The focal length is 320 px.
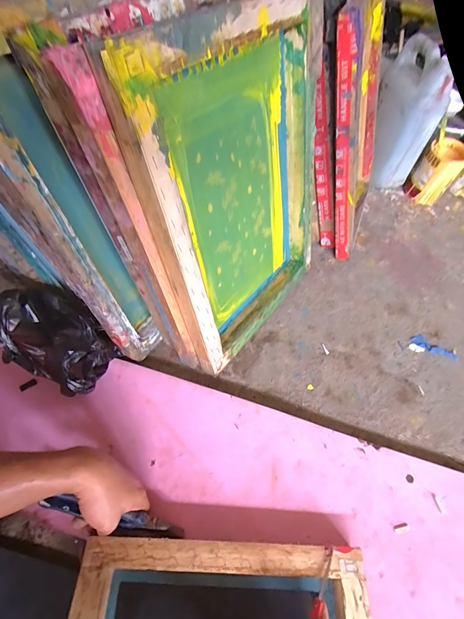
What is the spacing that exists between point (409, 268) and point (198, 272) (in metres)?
0.601

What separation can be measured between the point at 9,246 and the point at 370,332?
67.5cm

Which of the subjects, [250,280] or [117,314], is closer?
[117,314]

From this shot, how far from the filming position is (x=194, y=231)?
18.15 inches

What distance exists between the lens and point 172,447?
0.496 m

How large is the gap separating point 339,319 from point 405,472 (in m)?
0.316

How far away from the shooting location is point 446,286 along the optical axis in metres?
0.776

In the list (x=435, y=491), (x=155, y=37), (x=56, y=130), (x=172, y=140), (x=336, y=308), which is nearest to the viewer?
(x=155, y=37)

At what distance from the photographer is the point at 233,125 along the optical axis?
467 mm

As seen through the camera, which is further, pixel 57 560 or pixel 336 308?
pixel 336 308

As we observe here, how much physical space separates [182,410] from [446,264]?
0.746 m

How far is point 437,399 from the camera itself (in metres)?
0.610

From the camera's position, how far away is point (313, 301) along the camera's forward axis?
2.351 feet

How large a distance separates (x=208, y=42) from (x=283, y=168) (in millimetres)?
280

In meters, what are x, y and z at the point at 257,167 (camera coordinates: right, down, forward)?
(0.042, -0.228, 0.543)

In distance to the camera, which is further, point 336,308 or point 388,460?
point 336,308

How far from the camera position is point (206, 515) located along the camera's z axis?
444mm

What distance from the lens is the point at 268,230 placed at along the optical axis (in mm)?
623

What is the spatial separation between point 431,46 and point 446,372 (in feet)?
2.374

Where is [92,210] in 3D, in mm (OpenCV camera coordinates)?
(-201, -139, 470)

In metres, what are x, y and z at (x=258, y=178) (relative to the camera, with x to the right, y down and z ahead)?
(0.044, -0.214, 0.553)

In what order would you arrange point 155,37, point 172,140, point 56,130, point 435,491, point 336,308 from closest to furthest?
point 155,37 → point 56,130 → point 172,140 → point 435,491 → point 336,308

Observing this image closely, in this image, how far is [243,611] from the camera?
15.24 inches
